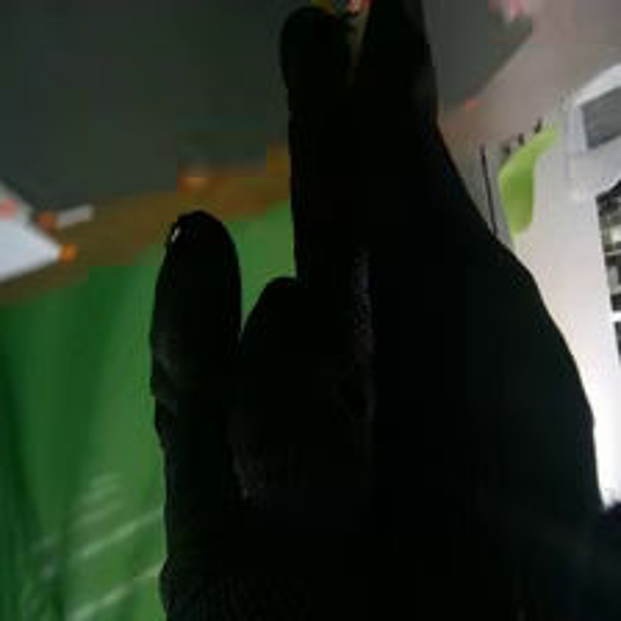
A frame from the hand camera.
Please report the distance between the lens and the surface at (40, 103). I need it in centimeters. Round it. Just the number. 16
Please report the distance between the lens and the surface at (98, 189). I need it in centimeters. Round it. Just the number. 24
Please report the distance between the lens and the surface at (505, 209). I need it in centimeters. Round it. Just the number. 277
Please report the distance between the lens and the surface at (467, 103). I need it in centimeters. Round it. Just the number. 35
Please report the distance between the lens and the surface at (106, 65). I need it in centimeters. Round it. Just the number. 16
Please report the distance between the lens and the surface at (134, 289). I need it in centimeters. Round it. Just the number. 39
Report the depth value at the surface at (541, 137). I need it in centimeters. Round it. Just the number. 245
